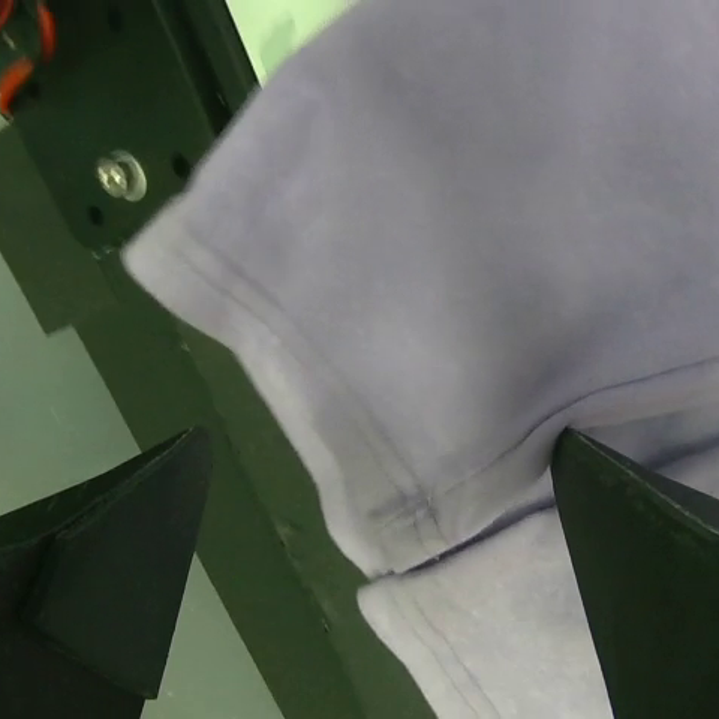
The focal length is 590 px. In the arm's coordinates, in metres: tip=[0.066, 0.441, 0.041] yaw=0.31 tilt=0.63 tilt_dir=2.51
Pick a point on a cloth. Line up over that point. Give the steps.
Cloth: at (490, 225)
Spot straight below the gripper: (398, 418)
Offset right in the picture ≈ 0.019 m
Offset up in the picture ≈ 0.052 m
Picture right, in the arm's axes = (cos(yaw), sin(yaw)) = (cos(0.31), sin(0.31)) = (0.952, 0.305)
Picture up, in the arm's axes = (-sin(yaw), cos(yaw)) = (-0.305, 0.952)
Move = offset right × picture right + offset up × picture up = 0.019 × (0.952, 0.305) + 0.052 × (-0.305, 0.952) = (0.002, 0.055) m
Target = tip + move = (0.066, 0.441) + (0.002, 0.055) = (0.068, 0.496) m
Length of the move = √(0.002² + 0.055²) = 0.055 m
Lined up before the move (within 0.02 m)? 0.055 ≥ 0.02, so no
